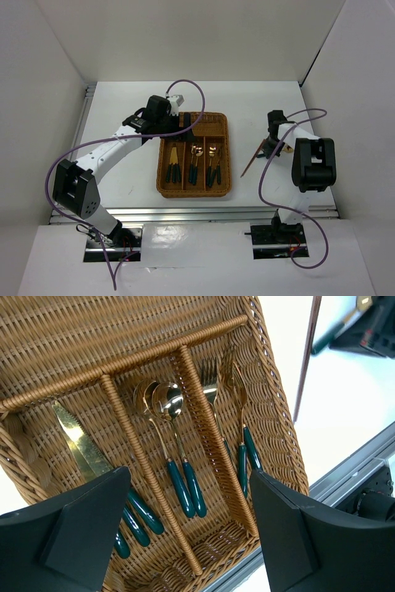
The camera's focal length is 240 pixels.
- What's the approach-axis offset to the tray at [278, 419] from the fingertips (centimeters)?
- 14.7 cm.
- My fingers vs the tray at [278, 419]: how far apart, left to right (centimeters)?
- Right: 11.0 cm.
